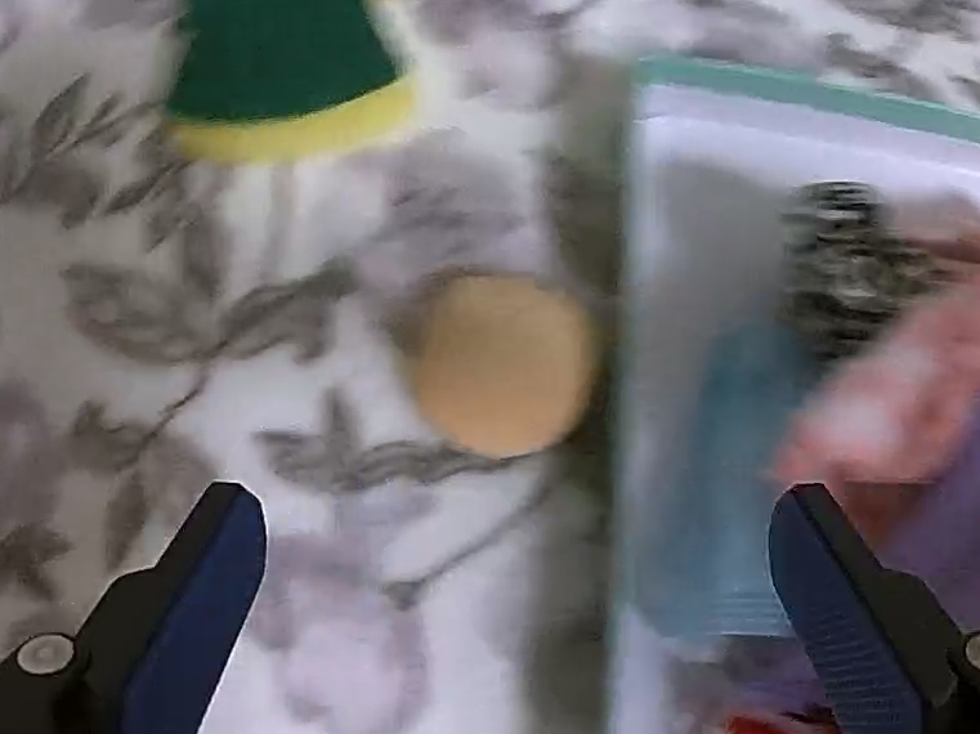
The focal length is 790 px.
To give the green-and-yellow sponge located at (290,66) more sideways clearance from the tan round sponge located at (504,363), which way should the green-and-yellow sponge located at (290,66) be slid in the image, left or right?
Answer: Left.
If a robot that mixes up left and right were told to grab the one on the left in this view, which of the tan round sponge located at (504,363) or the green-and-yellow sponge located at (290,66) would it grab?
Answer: The tan round sponge.
